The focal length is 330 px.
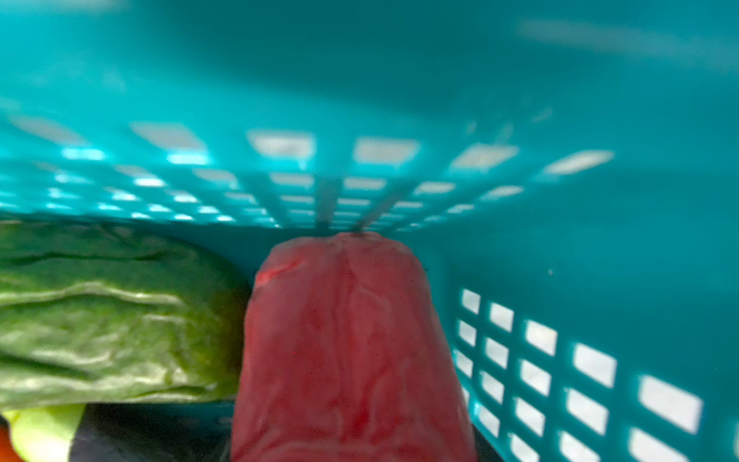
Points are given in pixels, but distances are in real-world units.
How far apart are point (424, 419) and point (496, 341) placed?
46 millimetres

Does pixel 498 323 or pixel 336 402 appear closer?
pixel 336 402

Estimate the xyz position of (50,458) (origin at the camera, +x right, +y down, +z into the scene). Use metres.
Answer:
(-0.091, 0.060, 0.086)

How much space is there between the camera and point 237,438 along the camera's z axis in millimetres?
66

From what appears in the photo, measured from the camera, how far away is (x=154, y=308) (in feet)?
0.283

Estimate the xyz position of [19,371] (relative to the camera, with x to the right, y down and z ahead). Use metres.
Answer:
(-0.086, 0.032, 0.075)

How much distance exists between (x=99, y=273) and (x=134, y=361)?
0.077ft

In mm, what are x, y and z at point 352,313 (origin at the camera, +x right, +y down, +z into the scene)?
(-4, 18, 74)

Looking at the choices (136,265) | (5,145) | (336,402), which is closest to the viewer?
(5,145)

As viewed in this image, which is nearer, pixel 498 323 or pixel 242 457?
pixel 242 457

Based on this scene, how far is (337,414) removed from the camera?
0.066 meters

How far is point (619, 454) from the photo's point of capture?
0.071 m

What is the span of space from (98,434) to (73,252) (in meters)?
0.050

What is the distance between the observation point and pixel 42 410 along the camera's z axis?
3.48 inches

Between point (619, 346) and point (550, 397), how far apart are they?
0.026 metres

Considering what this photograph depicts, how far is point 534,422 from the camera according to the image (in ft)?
0.300

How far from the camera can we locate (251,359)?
7.1cm

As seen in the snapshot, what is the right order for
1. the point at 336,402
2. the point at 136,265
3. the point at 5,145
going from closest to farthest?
the point at 5,145 < the point at 336,402 < the point at 136,265

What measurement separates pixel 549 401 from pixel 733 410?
1.50 inches

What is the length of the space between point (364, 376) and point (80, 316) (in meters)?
0.074

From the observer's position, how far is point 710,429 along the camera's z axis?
5.6 centimetres

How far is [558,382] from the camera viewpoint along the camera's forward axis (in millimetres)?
84
